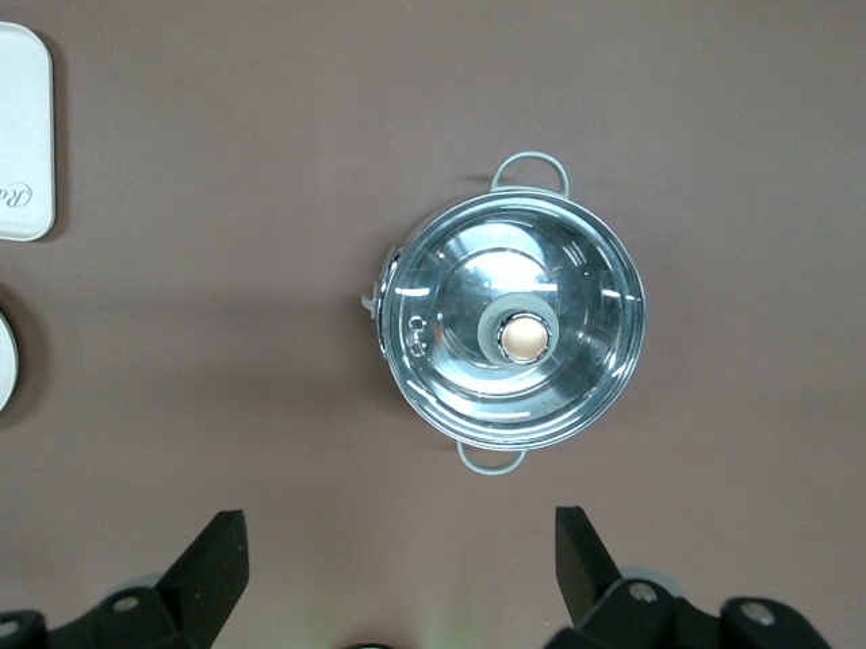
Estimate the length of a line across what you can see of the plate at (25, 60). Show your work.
Real span ≈ 21.7 cm
Edges: (27, 29), (27, 239)
Span in the image = 239 − 29 = 210 px
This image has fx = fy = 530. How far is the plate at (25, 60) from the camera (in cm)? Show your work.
Depth = focal length × real span ÷ span in the image = 530 × 21.7 ÷ 210 = 54.8 cm
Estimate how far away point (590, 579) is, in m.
0.114
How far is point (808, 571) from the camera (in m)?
0.675
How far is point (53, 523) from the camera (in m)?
0.638
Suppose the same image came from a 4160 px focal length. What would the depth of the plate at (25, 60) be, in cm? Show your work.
Depth = focal length × real span ÷ span in the image = 4160 × 21.7 ÷ 210 = 429.9 cm
